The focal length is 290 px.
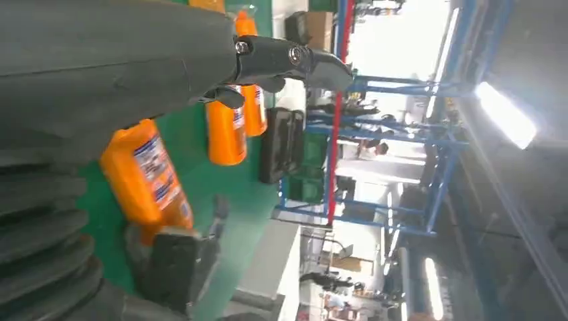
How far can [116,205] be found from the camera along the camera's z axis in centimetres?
38.0

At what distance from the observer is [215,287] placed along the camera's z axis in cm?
71.1
